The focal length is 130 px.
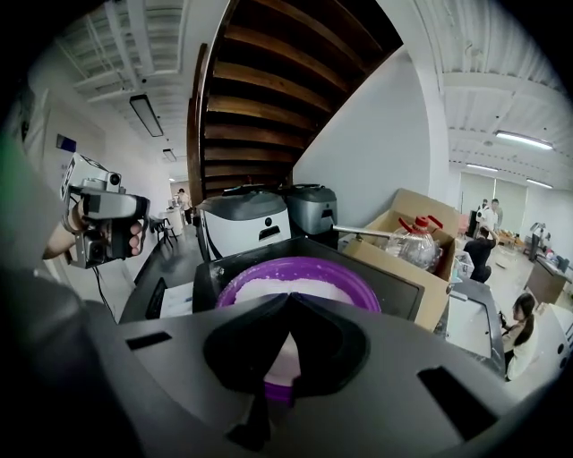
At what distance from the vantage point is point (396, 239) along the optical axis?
24.21 inches

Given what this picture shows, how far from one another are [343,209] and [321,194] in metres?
0.446

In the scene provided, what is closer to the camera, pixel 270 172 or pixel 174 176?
pixel 270 172

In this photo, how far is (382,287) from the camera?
1.077ft

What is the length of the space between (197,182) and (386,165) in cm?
201.1

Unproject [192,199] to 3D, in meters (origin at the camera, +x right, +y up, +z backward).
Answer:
(-1.162, 0.333, -1.407)

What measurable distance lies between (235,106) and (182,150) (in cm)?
407.1

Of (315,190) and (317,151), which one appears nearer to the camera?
(315,190)

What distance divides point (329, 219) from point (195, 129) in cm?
184.2

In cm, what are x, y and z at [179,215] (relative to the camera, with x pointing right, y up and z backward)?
(-332.9, 37.8, -342.1)

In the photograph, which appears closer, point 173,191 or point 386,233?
point 386,233

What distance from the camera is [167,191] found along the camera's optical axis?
3.566m

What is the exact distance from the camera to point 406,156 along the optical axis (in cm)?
84.8

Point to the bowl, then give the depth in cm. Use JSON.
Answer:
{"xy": [303, 273], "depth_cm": 19.0}

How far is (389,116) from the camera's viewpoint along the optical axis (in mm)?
822

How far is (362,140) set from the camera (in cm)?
109.3

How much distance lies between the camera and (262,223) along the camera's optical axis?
75.4 centimetres

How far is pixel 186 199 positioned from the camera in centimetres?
412.0
